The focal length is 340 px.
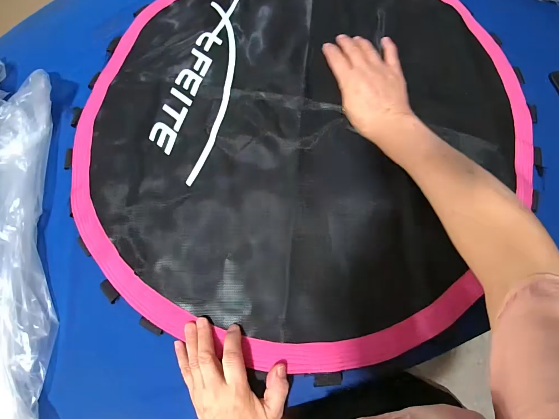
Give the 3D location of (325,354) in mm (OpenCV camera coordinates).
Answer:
(53, 169, 374)

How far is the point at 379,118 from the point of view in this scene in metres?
0.392

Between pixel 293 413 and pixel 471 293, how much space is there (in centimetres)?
28.0

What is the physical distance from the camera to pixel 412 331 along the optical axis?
0.364 metres

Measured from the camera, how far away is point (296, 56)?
0.482 meters

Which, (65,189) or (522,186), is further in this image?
(65,189)

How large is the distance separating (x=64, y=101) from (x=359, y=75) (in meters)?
0.517

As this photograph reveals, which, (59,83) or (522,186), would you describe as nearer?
(522,186)

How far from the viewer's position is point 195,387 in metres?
0.353

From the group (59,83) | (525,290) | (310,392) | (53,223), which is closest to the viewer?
(525,290)

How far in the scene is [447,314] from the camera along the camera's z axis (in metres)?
0.362

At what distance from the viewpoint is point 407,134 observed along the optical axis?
1.192ft

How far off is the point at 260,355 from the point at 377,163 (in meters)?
0.277

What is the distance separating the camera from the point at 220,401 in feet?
1.089

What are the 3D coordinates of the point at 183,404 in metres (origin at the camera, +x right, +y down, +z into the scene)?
(-0.129, 0.256, 0.388)

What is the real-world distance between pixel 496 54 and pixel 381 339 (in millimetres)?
488

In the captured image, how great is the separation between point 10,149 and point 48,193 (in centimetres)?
11.5

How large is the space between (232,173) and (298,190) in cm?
9.2

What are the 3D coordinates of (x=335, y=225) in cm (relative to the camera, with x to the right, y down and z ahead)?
(6.8, 1.9, 41.4)

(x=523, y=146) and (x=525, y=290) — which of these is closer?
(x=525, y=290)

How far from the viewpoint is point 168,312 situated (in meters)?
0.403

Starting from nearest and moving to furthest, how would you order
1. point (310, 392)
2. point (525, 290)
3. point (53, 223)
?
point (525, 290) < point (310, 392) < point (53, 223)

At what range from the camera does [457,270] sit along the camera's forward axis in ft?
1.261
